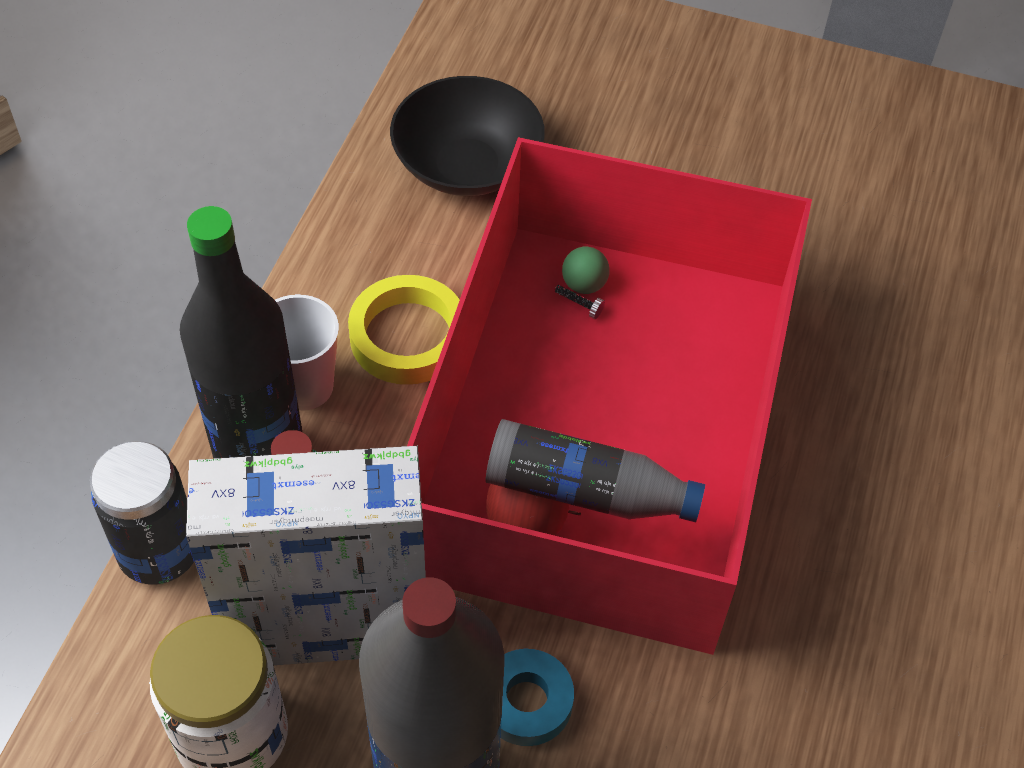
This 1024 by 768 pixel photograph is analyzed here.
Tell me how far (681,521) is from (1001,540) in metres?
0.264

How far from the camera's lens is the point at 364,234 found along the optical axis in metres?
1.380

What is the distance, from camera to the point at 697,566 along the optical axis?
46.75 inches

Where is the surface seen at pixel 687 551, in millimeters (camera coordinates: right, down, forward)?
(143, 136, 1195)

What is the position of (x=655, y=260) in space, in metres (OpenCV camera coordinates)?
(0.133, -0.115, 1.367)

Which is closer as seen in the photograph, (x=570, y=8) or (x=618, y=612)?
(x=618, y=612)

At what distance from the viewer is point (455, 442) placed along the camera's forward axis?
1248mm

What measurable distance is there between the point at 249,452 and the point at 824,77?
0.736 meters

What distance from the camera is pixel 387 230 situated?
138.3cm

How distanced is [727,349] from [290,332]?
0.385 metres

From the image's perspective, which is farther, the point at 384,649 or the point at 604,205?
the point at 604,205

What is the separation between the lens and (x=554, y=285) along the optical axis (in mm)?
1347

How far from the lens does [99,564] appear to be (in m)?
2.139

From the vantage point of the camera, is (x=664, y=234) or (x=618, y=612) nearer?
(x=618, y=612)

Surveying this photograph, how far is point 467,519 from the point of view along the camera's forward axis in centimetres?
107.3

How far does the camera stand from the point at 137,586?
1.168 m

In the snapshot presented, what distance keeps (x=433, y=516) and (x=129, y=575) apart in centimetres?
26.2

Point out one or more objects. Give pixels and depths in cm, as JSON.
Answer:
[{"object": "jar", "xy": [218, 695], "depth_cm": 98.8}]
